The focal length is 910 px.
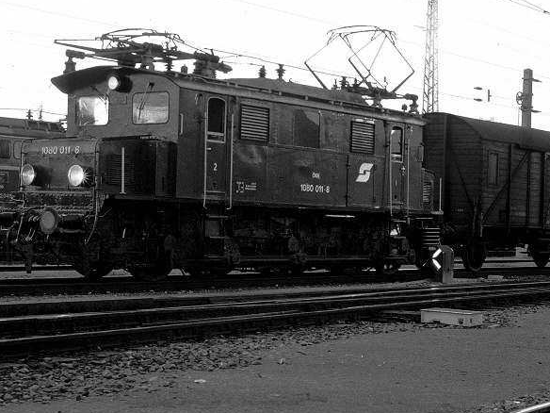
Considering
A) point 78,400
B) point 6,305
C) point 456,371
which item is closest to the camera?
point 78,400

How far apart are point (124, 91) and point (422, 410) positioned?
1112 centimetres

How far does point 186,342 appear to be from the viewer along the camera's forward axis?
975 cm

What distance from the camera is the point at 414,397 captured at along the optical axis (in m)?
7.34

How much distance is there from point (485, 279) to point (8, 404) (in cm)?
1625

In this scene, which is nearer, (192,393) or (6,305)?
(192,393)

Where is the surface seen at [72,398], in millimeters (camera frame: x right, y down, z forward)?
(-1541, 1455, 6931)

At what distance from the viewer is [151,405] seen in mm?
6750

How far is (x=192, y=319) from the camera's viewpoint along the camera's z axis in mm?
11040

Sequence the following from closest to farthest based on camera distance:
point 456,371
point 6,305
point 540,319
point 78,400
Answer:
1. point 78,400
2. point 456,371
3. point 6,305
4. point 540,319

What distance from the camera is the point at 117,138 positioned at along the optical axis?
1564cm

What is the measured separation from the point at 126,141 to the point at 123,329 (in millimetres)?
6507

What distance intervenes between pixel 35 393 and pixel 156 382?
1085 mm

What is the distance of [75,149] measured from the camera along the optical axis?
611 inches

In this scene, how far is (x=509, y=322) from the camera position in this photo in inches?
500

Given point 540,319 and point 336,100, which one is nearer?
point 540,319

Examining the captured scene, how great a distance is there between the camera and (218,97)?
1663cm

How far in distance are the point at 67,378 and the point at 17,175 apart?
2122 cm

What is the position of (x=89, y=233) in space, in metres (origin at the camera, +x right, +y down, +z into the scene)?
(-3.06, 0.44, 15.05)

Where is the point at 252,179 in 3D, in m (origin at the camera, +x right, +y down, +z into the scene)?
(-0.42, -0.51, 17.24)

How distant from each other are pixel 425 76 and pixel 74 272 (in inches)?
841

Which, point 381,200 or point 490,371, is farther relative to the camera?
point 381,200

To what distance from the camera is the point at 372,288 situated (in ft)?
55.7
